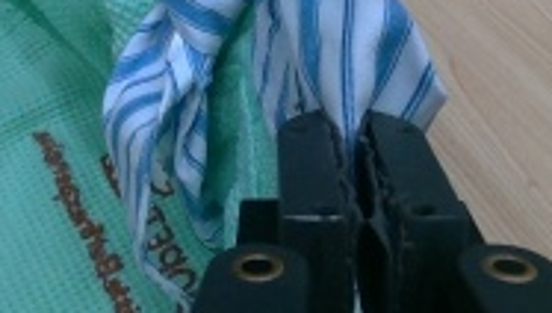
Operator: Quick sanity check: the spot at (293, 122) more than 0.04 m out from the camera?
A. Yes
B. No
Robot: A
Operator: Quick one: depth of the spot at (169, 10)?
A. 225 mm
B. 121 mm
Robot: B
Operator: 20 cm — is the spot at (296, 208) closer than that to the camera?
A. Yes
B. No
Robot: A
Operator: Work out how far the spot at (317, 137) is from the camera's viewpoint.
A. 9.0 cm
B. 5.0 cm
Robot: A
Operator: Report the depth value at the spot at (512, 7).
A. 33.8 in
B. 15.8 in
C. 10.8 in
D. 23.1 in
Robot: C
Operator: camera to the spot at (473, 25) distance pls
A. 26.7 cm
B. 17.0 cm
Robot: A
